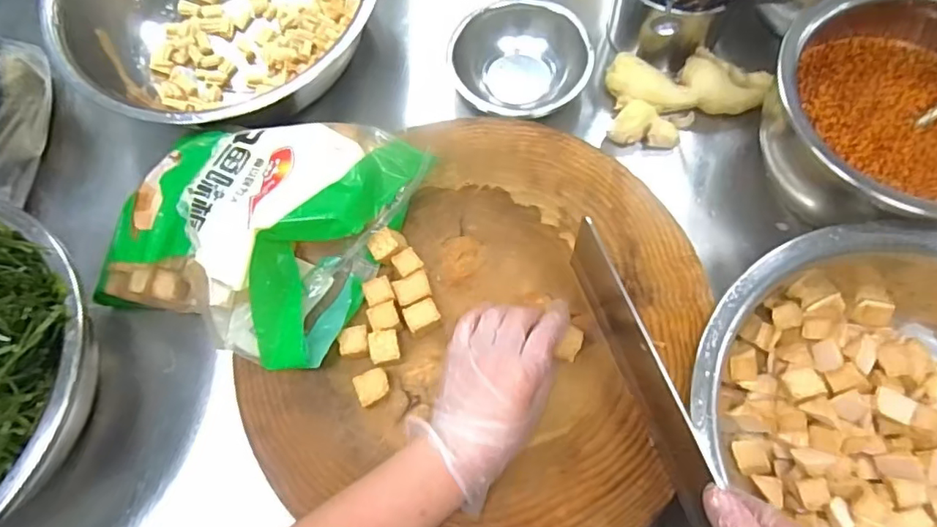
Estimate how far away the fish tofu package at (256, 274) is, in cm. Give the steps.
Endpoints: (144, 179), (377, 270)
Physical span: about 23.3 cm
Span in the image = sqrt((377 - 144)^2 + (270 - 179)^2) = 250 px
Focal length: about 550 px
Distance = focal length * physical span / span in the image = 550 * 23.3 / 250 = 51.3 cm
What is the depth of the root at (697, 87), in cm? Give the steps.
Endpoints: (605, 88), (773, 77)
Physical span: about 19.4 cm
Span in the image = sqrt((773 - 605)^2 + (88 - 77)^2) = 168 px
Distance = focal length * physical span / span in the image = 550 * 19.4 / 168 = 63.5 cm
